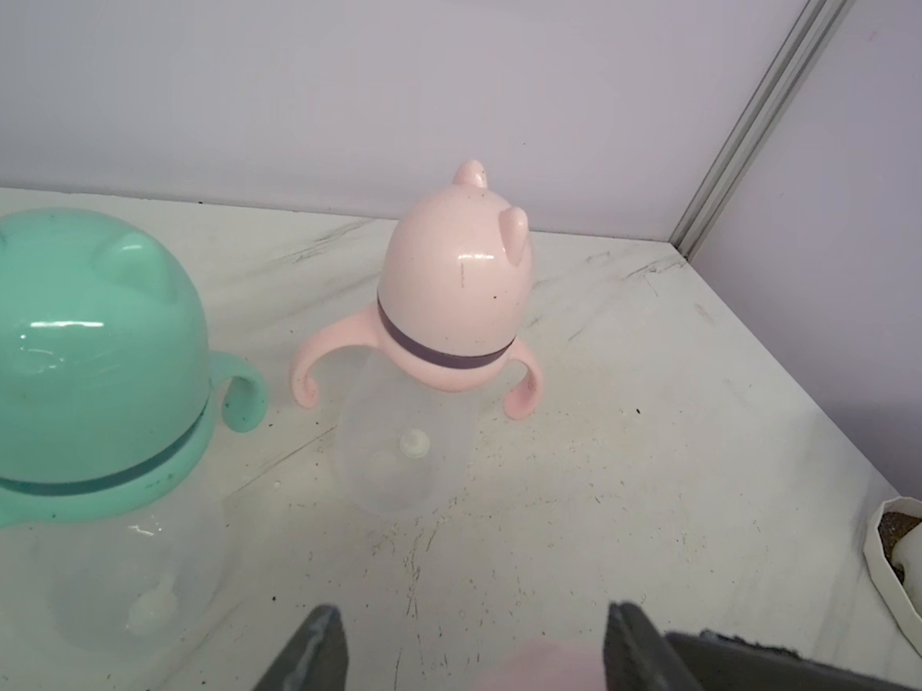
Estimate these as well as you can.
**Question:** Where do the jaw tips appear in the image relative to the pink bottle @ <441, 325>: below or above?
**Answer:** below

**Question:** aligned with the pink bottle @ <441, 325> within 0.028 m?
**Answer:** yes

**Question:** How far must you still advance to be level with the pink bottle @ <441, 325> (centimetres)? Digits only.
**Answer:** 12.7

